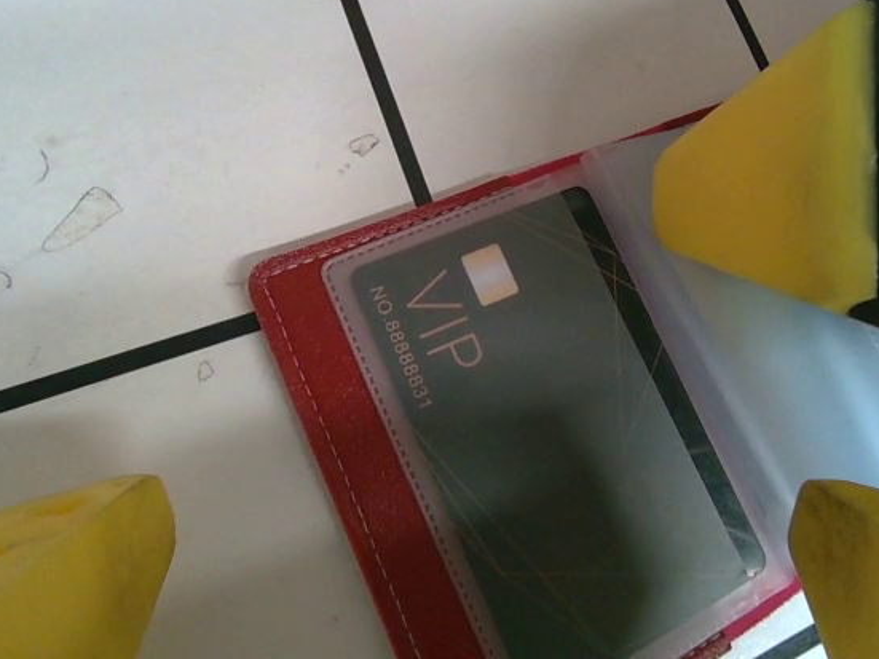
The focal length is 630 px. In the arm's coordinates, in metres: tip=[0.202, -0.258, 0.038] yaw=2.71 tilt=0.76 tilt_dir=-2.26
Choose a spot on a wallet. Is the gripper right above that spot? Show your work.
Wallet: at (568, 426)
Where the gripper would land: (447, 497)
Gap right in the image ~ 0.025 m
Gap up in the image ~ 0.014 m
Image right, in the arm's axes = (cos(yaw), sin(yaw)) = (cos(2.71), sin(2.71)) = (-0.908, 0.418)
Image up, in the arm's axes = (-sin(yaw), cos(yaw)) = (-0.418, -0.908)
Move = gap right * image right + gap up * image up = 0.025 * (-0.908, 0.418) + 0.014 * (-0.418, -0.908) = (-0.029, -0.002) m
Goal = tip + move = (0.202, -0.258) + (-0.029, -0.002) = (0.173, -0.260) m
Distance to move = sqrt((-0.029)**2 + (-0.002)**2) = 0.029 m
Lined up (within 0.02 m)? 0.029 >= 0.02, so no
